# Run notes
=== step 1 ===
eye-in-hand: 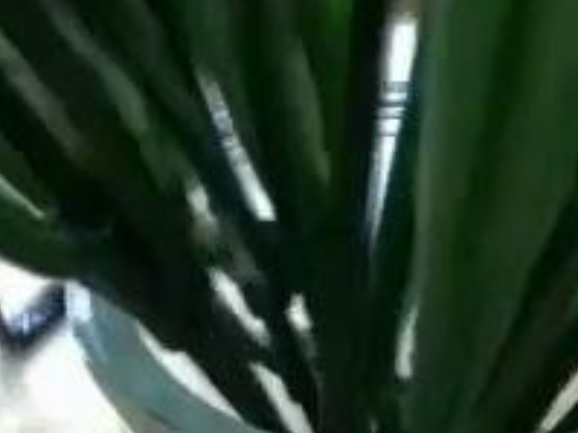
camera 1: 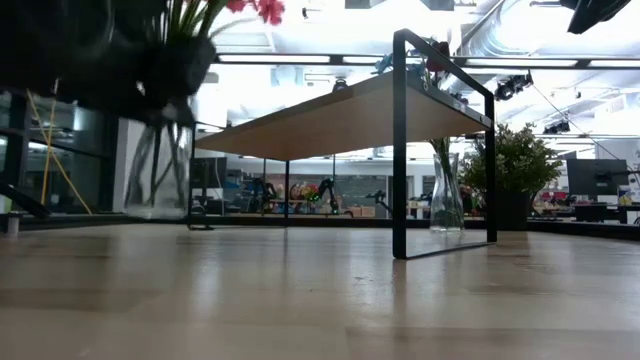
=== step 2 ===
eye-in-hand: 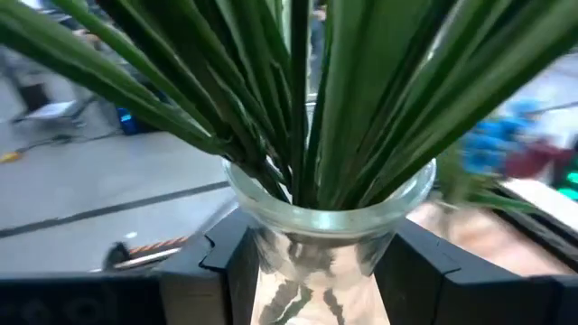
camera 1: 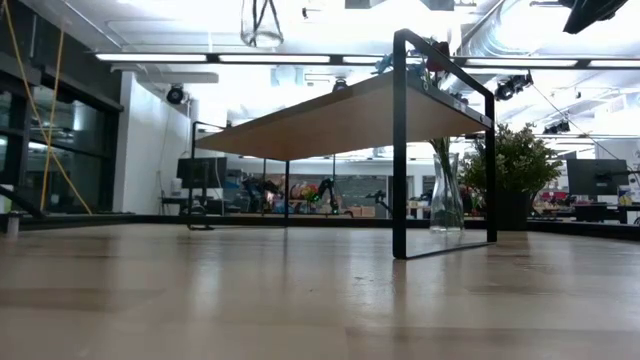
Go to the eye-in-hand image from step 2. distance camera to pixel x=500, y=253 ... 0.525 m
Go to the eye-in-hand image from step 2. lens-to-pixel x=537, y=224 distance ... 0.564 m
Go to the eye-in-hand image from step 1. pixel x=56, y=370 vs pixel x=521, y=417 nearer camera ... Pixel x=521, y=417
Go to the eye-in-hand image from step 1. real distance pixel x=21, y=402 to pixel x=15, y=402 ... 0.002 m
